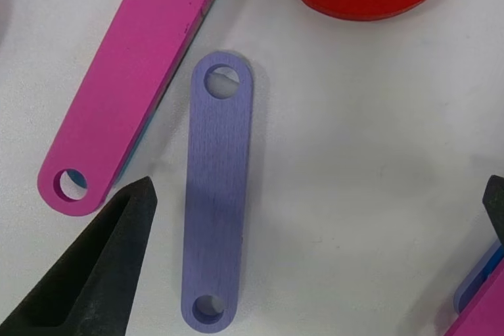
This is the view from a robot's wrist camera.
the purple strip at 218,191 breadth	1.9cm
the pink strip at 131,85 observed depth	12.0cm
